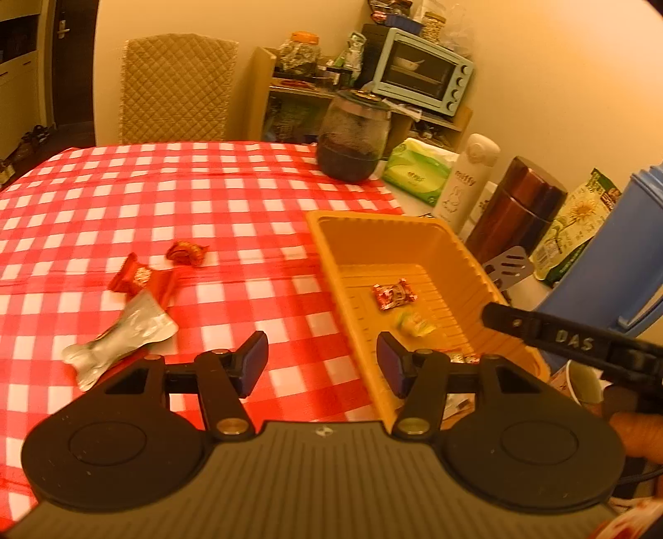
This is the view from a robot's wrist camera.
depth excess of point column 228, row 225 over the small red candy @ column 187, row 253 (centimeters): 7.7
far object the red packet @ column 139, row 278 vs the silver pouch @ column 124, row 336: red packet
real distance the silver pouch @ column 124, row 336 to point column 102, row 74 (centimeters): 133.3
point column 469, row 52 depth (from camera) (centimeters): 104.9
